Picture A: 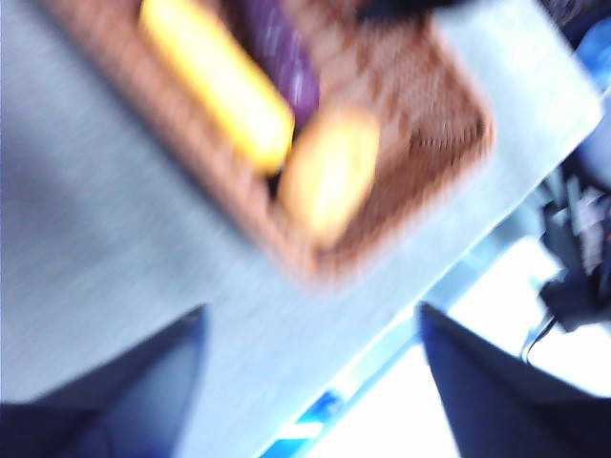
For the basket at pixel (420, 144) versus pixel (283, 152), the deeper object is the basket at pixel (420, 144).
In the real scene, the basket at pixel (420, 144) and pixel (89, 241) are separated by 0.281 m, point to point.
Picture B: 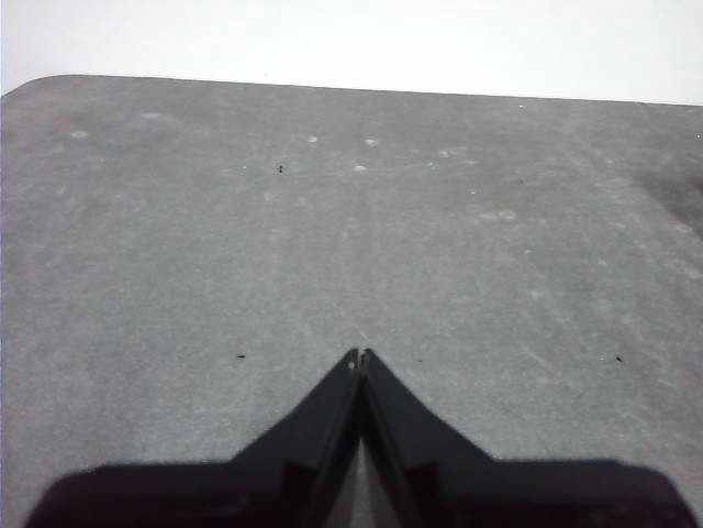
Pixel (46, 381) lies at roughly 0.249 m from the camera.
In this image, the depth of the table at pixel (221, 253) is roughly 0.351 m.
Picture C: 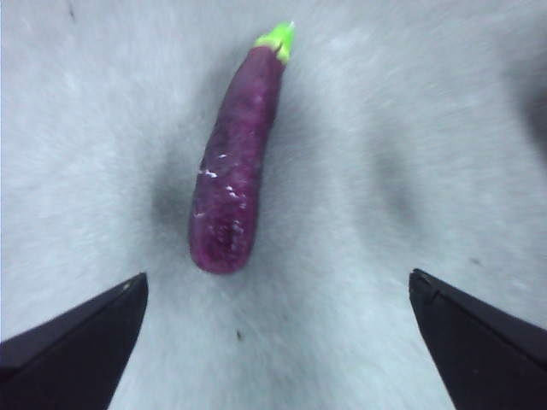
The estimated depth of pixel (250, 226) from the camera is 0.222 m.
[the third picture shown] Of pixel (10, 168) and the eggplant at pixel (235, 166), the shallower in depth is the eggplant at pixel (235, 166).
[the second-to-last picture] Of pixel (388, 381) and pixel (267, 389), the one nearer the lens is pixel (388, 381).
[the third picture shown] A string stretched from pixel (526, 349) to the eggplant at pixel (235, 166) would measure 0.171 m.
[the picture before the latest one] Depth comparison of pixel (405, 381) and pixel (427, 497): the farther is pixel (405, 381).
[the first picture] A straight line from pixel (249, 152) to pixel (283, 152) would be 0.024 m long.
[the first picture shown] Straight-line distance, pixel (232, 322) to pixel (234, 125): 0.145 m.
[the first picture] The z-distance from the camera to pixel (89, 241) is 0.298 m.
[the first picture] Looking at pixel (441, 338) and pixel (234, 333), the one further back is pixel (234, 333).
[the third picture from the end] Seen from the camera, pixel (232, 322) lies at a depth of 0.326 m.
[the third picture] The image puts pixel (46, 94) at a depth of 0.278 m.
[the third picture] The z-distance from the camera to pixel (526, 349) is 0.072 m.
